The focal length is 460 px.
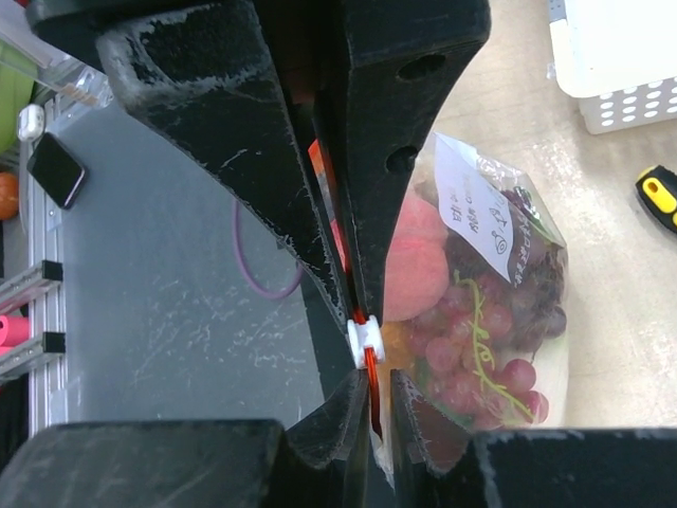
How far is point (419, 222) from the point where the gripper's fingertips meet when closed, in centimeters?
10.1

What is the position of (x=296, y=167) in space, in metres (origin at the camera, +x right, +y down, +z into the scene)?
(-0.008, -0.017, 0.094)

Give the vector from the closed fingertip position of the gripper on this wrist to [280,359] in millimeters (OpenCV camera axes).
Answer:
(-71, 70, 331)

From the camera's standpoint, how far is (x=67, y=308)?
0.696m

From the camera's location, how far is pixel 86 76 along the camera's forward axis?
2.469 feet

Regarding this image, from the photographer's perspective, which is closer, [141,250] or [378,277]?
[378,277]

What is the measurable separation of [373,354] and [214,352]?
419 mm

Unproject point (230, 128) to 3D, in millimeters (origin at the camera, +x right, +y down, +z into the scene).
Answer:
(-17, -20, 76)

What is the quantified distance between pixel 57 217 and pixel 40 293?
12.1 cm

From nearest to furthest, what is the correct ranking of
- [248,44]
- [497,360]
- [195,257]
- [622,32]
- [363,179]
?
[248,44], [363,179], [497,360], [622,32], [195,257]

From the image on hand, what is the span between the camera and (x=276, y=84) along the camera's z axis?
68mm

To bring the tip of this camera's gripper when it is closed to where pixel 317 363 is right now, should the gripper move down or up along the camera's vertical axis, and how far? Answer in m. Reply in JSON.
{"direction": "down", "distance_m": 0.069}

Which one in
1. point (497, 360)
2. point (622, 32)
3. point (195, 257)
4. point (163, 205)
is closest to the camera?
point (497, 360)

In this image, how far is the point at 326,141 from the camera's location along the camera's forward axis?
0.105 metres

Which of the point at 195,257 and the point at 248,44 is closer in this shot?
the point at 248,44

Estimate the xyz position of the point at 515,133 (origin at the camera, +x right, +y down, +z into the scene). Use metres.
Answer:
(0.159, -0.108, 0.398)

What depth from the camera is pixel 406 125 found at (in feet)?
0.293

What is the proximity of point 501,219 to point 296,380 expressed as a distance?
29.0 cm

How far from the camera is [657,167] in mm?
310

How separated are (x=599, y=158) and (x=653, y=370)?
0.560 ft

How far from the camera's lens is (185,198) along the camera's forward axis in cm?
60.6

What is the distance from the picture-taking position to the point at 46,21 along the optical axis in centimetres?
6.2

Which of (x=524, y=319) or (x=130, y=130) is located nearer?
(x=524, y=319)

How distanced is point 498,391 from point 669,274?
18.2 cm

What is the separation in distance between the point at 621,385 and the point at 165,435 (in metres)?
0.367

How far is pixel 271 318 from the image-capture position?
0.494 metres

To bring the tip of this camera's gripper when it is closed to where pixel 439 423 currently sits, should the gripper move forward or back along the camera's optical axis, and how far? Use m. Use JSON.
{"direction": "back", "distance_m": 0.055}
